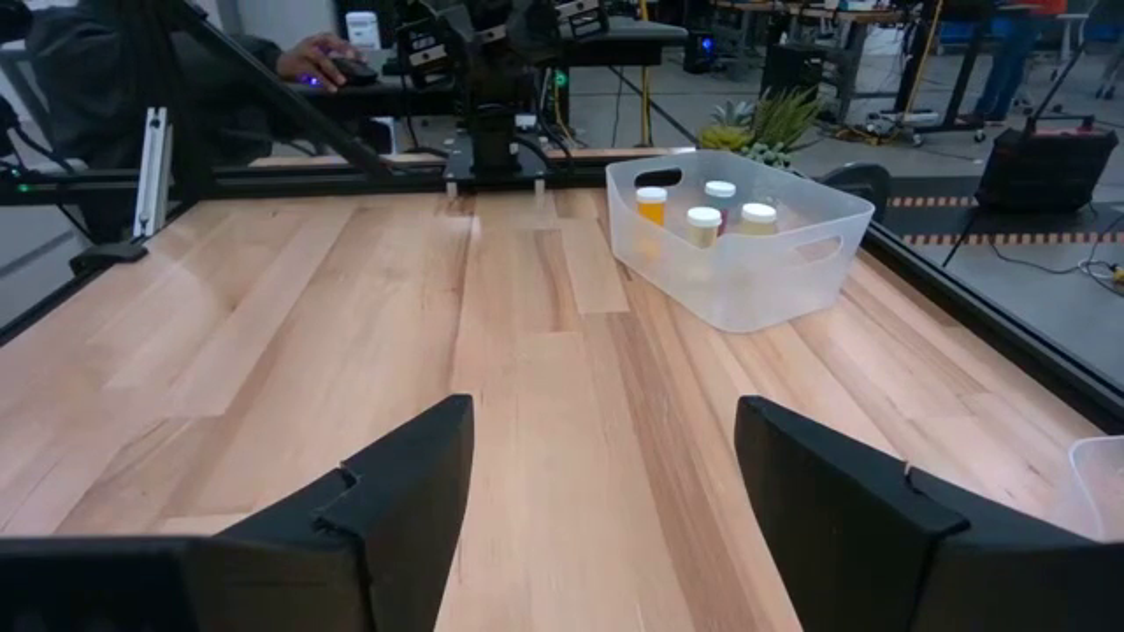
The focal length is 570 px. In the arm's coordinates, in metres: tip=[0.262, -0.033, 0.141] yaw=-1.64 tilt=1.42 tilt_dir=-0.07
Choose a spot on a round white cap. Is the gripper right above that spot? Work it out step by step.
Round white cap: pixel (650, 193)
Spot straight below the gripper: below the picture
Offset right in the picture: about 0.070 m
Offset up in the picture: about 0.403 m
Picture right, in the arm's axes = (cos(yaw), sin(yaw)) = (cos(-1.64), sin(-1.64)) = (-0.069, -0.998)
Picture up, in the arm's axes = (-sin(yaw), cos(yaw)) = (0.998, -0.069)
Move = offset right * picture right + offset up * picture up = 0.070 * (-0.069, -0.998) + 0.403 * (0.998, -0.069) = (0.397, -0.098) m
Target = tip + move = (0.262, -0.033) + (0.397, -0.098) = (0.659, -0.131) m
Length of the move = sqrt(0.397^2 + (-0.098)^2) = 0.409 m
Lined up (within 0.02 m)? 0.409 >= 0.02, so no
